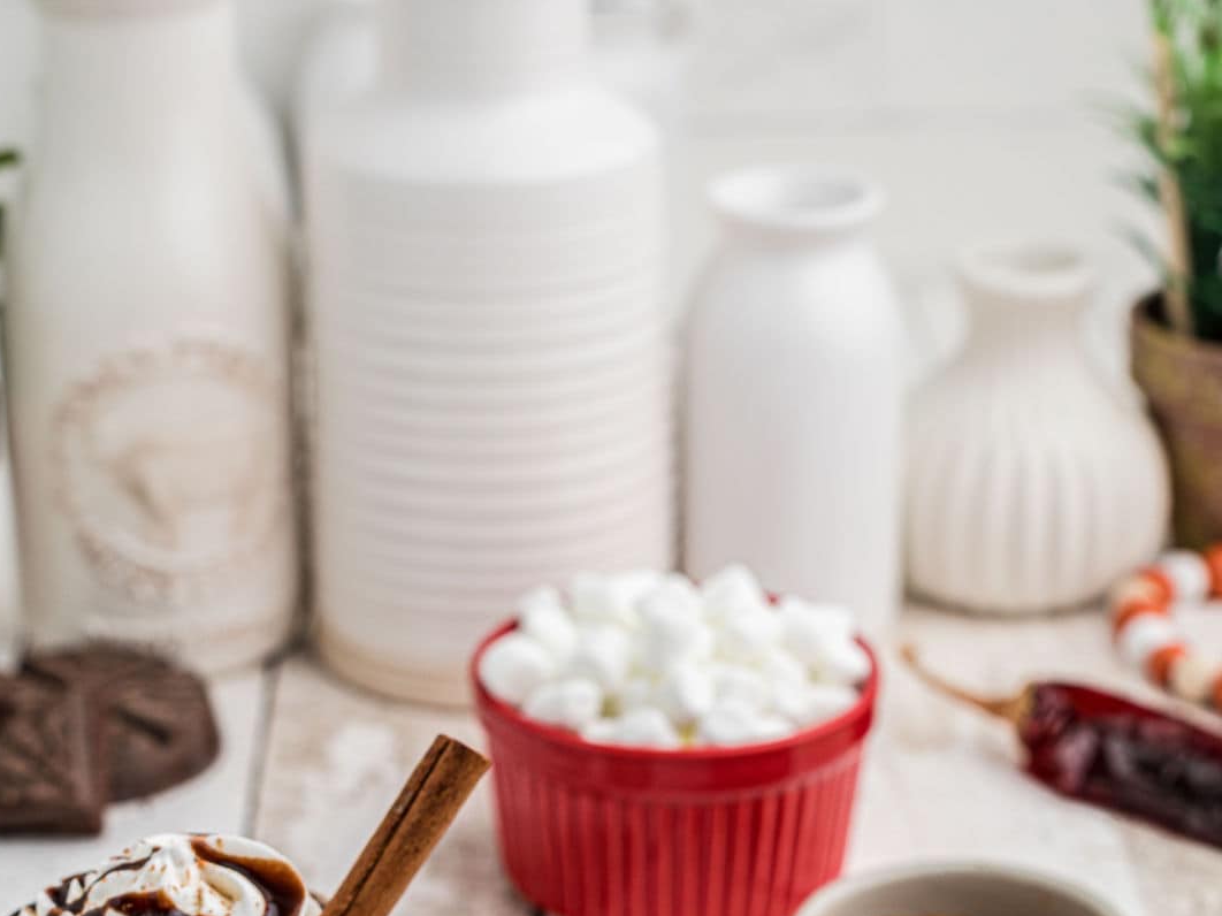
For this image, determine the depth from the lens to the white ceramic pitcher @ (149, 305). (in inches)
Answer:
Approximately 41.3 in.
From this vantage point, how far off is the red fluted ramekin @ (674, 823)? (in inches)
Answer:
Approximately 36.3 in.
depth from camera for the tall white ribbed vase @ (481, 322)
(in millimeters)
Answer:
Approximately 1027 mm.
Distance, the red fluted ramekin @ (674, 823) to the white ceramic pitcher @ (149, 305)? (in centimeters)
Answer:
Approximately 24.2 cm.
